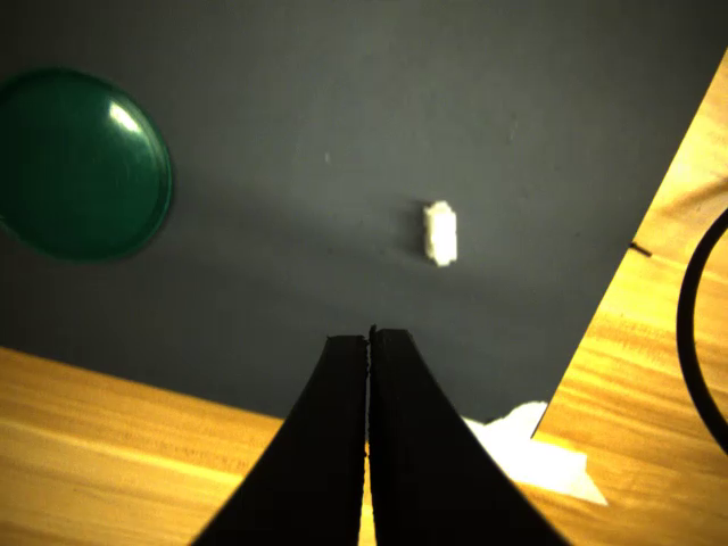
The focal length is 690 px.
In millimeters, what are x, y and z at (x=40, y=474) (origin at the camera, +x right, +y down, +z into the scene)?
(-141, 88, 303)

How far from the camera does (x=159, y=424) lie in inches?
11.83

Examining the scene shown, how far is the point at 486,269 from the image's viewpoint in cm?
29.4

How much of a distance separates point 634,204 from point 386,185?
10.4cm

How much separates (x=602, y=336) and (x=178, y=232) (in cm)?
18.7

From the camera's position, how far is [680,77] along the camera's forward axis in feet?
0.91

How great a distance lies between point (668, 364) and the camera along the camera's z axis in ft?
1.02

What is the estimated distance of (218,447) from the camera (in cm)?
30.6

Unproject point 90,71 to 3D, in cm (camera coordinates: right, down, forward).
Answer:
(-10.0, -7.4, 25.5)

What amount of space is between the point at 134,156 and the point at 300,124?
0.209 feet

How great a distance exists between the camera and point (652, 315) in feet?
1.00

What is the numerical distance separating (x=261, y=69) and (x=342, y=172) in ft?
0.16

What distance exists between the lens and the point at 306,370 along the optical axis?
0.30 meters

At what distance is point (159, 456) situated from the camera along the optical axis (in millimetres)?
305

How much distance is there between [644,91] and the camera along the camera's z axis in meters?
0.28

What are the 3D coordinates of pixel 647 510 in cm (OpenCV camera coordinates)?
(13.5, 11.4, 33.4)

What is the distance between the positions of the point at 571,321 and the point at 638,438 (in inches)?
2.71

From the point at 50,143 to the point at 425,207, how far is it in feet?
0.47
